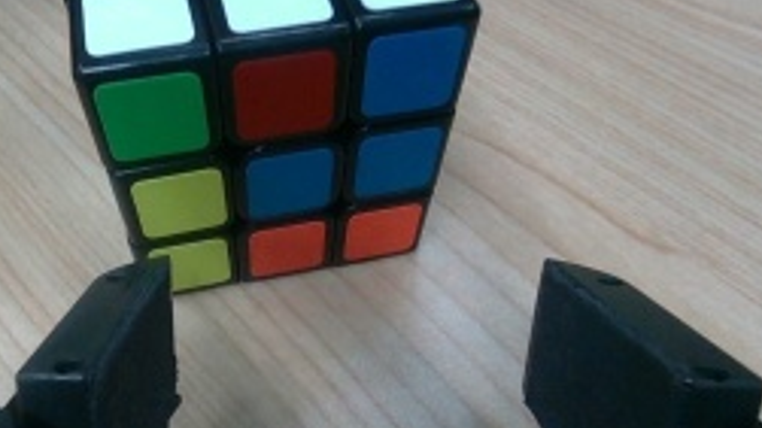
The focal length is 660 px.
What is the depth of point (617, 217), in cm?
14.0
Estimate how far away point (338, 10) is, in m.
0.088
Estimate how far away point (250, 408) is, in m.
0.118
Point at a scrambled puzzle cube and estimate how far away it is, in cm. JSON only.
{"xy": [271, 28], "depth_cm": 8.6}
